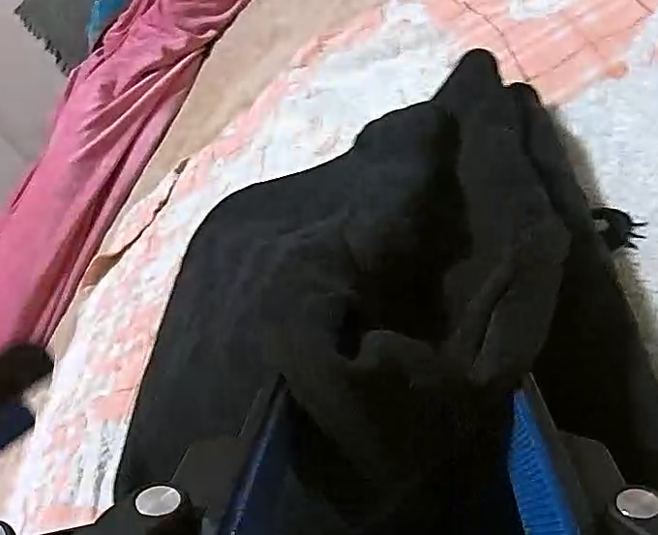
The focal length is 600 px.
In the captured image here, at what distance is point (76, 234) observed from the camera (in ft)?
2.772

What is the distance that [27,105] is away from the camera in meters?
2.595

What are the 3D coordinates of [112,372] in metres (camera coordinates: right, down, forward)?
(-0.175, 0.085, 0.453)

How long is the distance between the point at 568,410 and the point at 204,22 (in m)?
1.400

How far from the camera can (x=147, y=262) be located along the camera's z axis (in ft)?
1.888

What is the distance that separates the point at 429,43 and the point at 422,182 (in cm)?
26.1

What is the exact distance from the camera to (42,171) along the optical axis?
91.1cm

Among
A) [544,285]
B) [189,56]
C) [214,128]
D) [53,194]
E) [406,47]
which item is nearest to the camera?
[544,285]

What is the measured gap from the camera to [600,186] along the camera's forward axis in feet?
0.723

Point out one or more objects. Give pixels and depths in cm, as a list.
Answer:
- garment [425,230]: 19.2 cm

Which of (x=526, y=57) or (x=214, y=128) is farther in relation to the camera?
(x=214, y=128)

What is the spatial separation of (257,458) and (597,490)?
2.13 inches

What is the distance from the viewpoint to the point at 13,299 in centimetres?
76.1

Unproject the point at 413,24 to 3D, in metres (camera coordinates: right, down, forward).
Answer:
(0.069, -0.205, 0.472)

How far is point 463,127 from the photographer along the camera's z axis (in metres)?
0.234

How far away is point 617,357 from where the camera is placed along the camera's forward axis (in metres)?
0.148

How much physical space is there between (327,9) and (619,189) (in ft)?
2.139

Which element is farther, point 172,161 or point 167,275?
point 172,161
